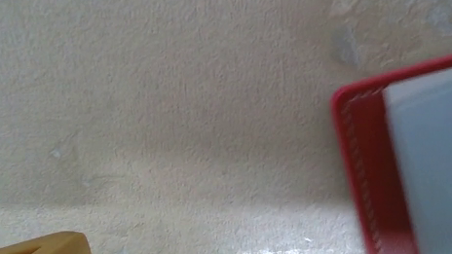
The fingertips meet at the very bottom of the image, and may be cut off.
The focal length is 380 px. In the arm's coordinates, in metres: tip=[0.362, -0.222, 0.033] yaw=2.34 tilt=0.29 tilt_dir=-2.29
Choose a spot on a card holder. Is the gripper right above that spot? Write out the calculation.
Card holder: at (372, 197)
Where the gripper would land: (275, 216)
Offset right in the picture ≈ 0.027 m
Offset up in the picture ≈ 0.008 m
Picture right, in the arm's axes = (cos(yaw), sin(yaw)) = (cos(2.34), sin(2.34)) = (-0.696, 0.718)
Picture up, in the arm's axes = (-sin(yaw), cos(yaw)) = (-0.718, -0.696)
Move = offset right × picture right + offset up × picture up = 0.027 × (-0.696, 0.718) + 0.008 × (-0.718, -0.696) = (-0.025, 0.014) m
Target = tip + move = (0.362, -0.222) + (-0.025, 0.014) = (0.337, -0.208) m
Length of the move = √((-0.025)² + 0.014²) = 0.029 m
Lined up (within 0.02 m)? 0.029 ≥ 0.02, so no
